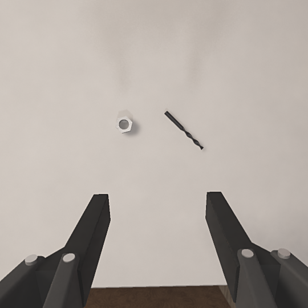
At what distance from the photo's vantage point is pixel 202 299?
0.832 meters

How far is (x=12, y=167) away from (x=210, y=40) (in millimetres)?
255

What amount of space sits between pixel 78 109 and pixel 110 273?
0.594 feet

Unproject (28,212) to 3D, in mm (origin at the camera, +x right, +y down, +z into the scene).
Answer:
(-132, 62, 270)

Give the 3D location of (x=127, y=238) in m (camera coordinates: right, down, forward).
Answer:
(-0.029, 0.092, 0.276)

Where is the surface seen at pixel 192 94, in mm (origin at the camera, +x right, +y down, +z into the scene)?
(43, -67, 279)

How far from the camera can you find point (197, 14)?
279 mm

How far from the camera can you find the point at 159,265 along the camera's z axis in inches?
10.97

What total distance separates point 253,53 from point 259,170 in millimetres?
134

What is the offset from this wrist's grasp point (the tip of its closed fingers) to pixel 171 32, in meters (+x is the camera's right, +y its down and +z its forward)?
(0.017, -0.168, 0.116)

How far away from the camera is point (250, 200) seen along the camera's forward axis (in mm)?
285

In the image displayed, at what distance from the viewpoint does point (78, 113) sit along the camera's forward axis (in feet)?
0.893

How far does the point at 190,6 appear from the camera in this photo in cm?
27.9

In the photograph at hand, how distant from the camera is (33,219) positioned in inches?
10.63

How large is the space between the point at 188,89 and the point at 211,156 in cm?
8.0

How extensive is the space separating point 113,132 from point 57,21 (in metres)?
0.131

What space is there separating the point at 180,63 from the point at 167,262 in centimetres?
22.2

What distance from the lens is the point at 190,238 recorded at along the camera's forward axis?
281 mm

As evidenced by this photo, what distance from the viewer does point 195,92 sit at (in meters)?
0.280

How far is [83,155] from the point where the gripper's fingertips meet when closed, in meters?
0.140
